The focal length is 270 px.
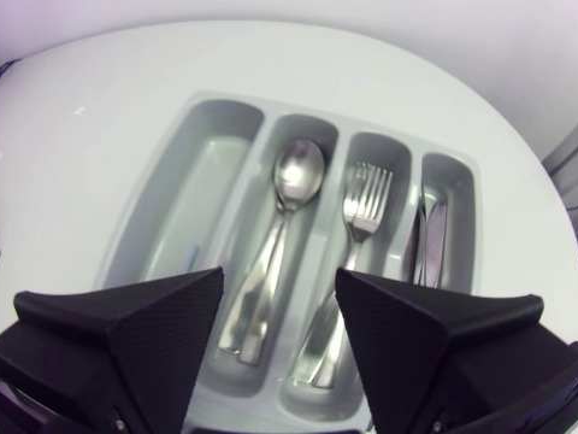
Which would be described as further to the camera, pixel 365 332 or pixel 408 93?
pixel 408 93

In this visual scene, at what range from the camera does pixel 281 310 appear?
20.7cm

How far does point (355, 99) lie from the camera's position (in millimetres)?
314

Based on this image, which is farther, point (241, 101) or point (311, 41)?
point (311, 41)

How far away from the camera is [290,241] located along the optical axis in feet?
0.770

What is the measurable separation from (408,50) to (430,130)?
240mm

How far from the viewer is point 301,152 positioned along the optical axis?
0.241 m

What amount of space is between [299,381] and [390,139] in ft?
0.693

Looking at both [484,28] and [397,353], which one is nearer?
[397,353]

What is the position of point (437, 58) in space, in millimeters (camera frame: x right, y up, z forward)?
(289, 299, 404)

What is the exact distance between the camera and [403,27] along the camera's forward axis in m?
0.370

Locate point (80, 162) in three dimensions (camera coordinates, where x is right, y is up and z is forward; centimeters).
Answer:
(-27.4, 6.8, 27.7)

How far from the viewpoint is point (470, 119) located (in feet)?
1.015

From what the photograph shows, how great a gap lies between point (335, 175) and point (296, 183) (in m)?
0.043

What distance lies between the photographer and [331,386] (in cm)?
18.1

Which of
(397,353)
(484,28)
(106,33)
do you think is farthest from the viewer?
(106,33)

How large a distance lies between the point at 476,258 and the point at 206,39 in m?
0.485

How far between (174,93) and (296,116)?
20.5 cm

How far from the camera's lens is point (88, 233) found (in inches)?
9.40

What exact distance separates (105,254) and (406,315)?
208mm

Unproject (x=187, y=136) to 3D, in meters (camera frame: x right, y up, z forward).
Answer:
(-0.096, 0.075, 0.237)

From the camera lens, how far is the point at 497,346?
40 mm

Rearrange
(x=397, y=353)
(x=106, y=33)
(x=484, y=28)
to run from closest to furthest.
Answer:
(x=397, y=353) → (x=484, y=28) → (x=106, y=33)
